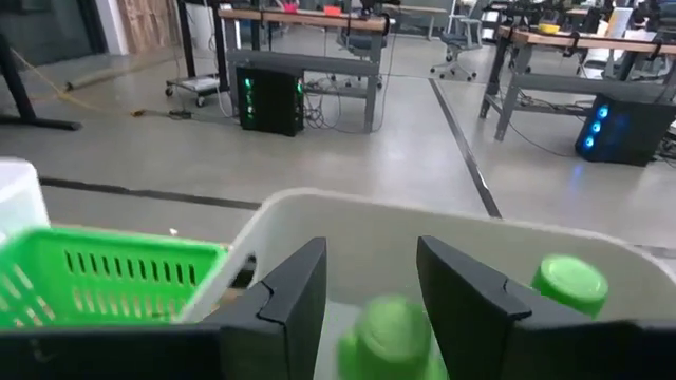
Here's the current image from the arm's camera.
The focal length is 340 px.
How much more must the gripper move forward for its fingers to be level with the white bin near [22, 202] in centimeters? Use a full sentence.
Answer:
Depth-wise, along the approach, the white bin near [22, 202] lies in front of the fingers by 7.2cm.
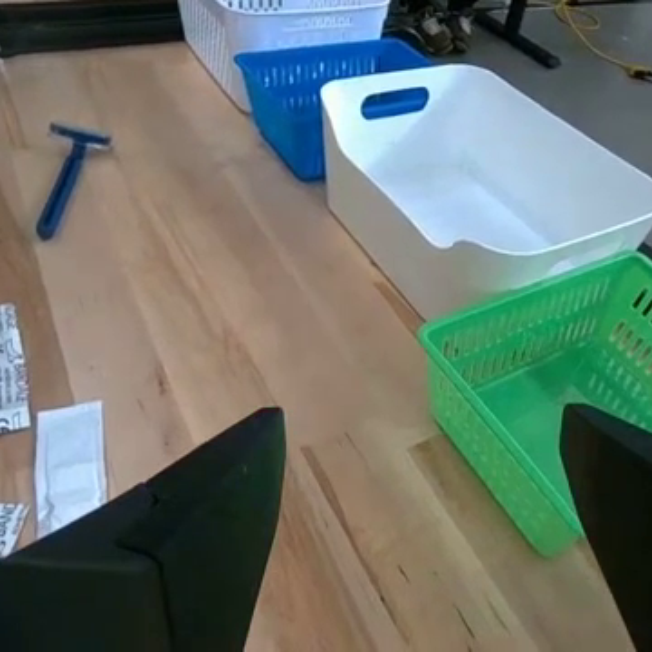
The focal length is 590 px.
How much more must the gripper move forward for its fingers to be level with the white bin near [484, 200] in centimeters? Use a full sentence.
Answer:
Depth-wise, along the approach, the white bin near [484, 200] lies in front of the fingers by 35.7cm.
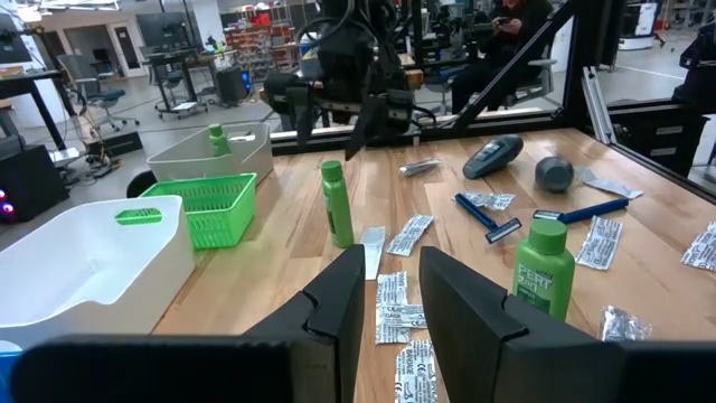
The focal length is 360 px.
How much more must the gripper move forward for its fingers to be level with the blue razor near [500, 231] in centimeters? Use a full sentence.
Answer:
Depth-wise, along the approach, the blue razor near [500, 231] lies in front of the fingers by 26.2cm.
